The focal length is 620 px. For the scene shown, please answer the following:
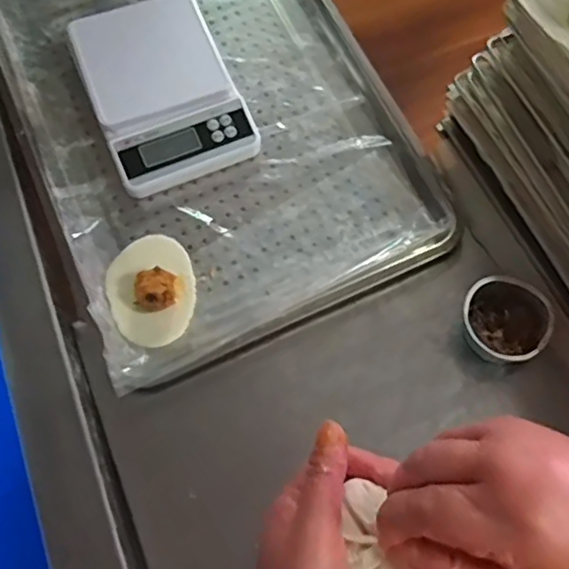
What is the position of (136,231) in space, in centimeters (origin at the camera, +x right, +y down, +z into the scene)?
(-15.7, -5.6, 65.4)

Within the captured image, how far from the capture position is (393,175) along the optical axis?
2.210ft

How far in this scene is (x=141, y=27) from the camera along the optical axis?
27.04 inches

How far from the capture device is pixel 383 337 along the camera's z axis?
1.993 ft

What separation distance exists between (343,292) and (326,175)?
5.58 inches

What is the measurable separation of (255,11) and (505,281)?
1.456 ft

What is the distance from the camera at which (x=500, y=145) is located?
2.005 ft

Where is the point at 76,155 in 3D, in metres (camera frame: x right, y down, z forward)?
(-0.230, -0.143, 0.680)

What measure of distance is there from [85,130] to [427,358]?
17.62 inches

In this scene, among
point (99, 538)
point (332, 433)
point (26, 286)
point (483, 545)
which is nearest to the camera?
point (483, 545)

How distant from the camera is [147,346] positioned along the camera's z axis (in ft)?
1.979

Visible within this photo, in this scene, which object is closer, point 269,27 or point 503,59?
point 503,59

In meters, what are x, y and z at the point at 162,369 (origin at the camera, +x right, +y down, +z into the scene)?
(-0.114, 0.079, 0.584)

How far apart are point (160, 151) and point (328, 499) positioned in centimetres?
46.0

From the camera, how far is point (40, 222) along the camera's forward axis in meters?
0.634

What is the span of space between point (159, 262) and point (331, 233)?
181mm

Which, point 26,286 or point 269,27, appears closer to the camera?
point 26,286

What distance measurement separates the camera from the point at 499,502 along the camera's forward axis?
0.792 ft

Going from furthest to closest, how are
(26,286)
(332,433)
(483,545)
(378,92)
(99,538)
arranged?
(378,92) > (26,286) > (99,538) > (332,433) > (483,545)

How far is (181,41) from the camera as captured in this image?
0.687 meters

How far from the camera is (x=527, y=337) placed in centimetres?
58.4

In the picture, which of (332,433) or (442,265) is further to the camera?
(442,265)

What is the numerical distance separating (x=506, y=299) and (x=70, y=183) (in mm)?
466
